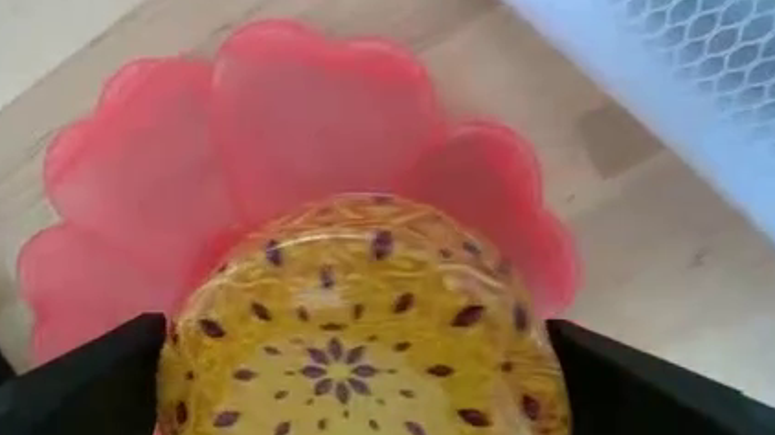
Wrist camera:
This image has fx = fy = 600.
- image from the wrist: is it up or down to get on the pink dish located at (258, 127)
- Up
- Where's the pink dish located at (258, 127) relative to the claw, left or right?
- Left
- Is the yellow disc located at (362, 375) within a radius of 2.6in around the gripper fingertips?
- Yes
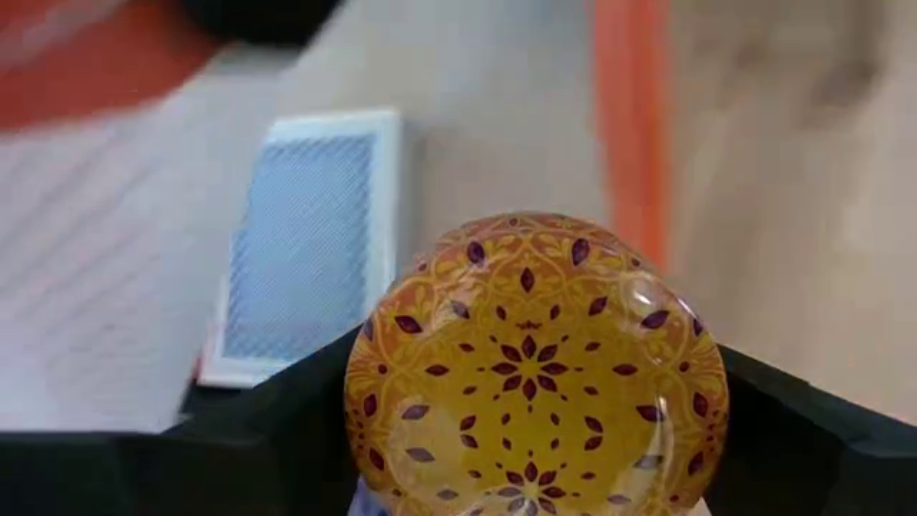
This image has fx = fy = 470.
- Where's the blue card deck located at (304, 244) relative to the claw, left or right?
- Left
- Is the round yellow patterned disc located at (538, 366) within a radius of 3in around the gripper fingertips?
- Yes
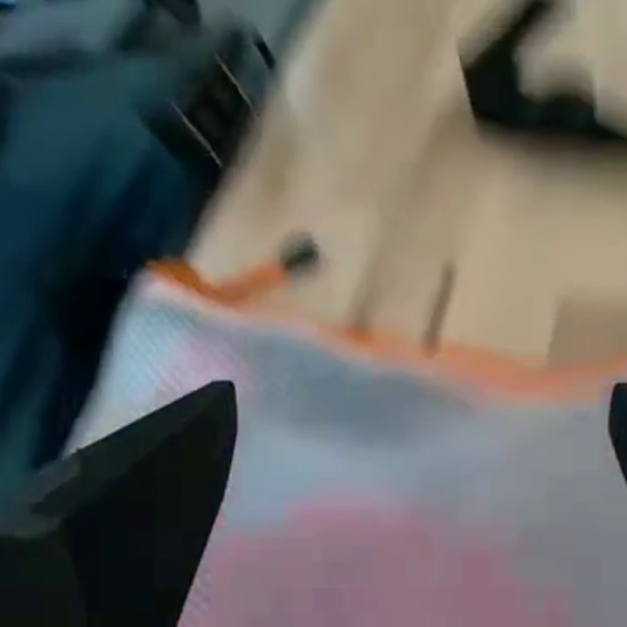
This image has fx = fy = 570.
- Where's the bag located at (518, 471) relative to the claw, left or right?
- Right
